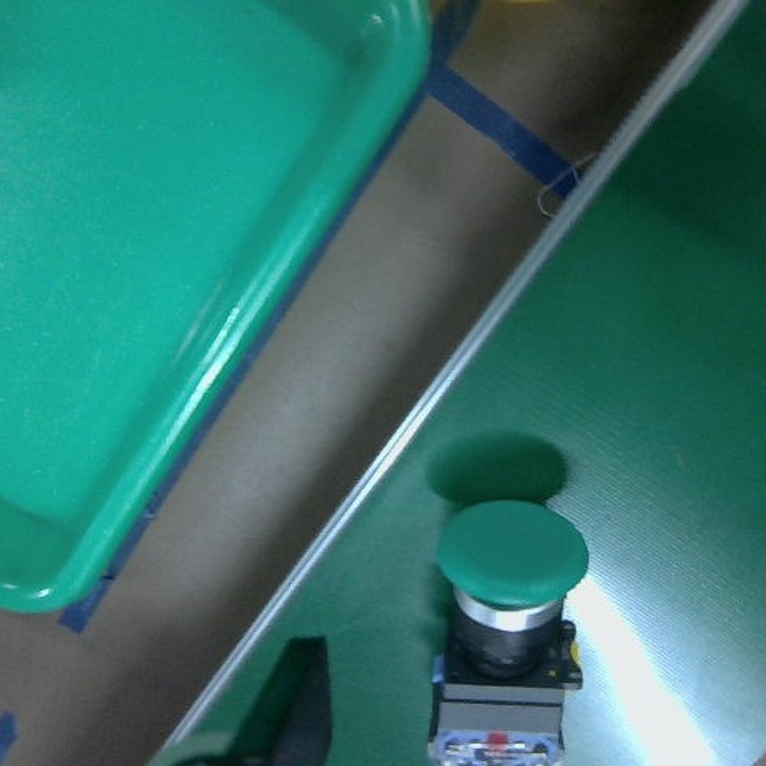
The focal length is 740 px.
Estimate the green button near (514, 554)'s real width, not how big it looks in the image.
About 3.9 cm.
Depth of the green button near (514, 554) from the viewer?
About 19.1 cm.
